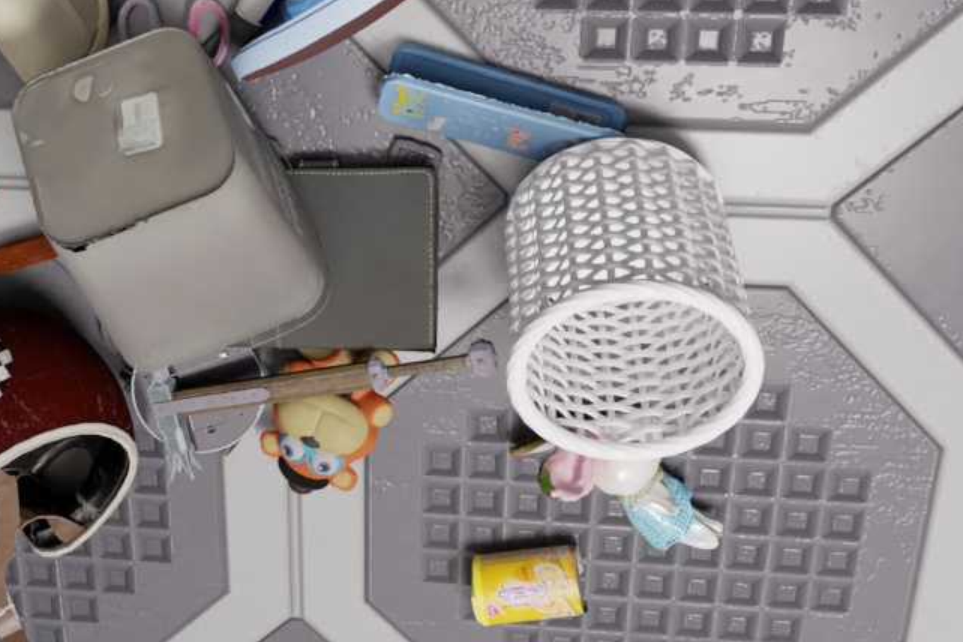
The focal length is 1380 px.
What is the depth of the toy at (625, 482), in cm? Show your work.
Opposite edges: (514, 445), (717, 548)
True span ≈ 20.5 cm
Span in the image = √((717 − 514)² + (548 − 445)²) = 228 px
Distance from the camera = focal length × true span ÷ span in the image = 1380 × 20.5 ÷ 228 = 124.1 cm
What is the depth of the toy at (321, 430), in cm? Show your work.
Opposite edges: (337, 349), (337, 490)
True span ≈ 13.0 cm
Span in the image = 490 − 349 = 141 px
Distance from the camera = focal length × true span ÷ span in the image = 1380 × 13.0 ÷ 141 = 127.2 cm
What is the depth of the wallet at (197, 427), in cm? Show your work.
Opposite edges: (132, 409), (262, 409)
True span ≈ 12.5 cm
Span in the image = 262 − 132 = 130 px
Distance from the camera = focal length × true span ÷ span in the image = 1380 × 12.5 ÷ 130 = 132.7 cm
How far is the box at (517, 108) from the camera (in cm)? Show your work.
Opposite edges: (388, 65), (623, 132)
True span ≈ 20.3 cm
Span in the image = √((623 − 388)² + (132 − 65)²) = 244 px
Distance from the camera = focal length × true span ÷ span in the image = 1380 × 20.3 ÷ 244 = 114.8 cm
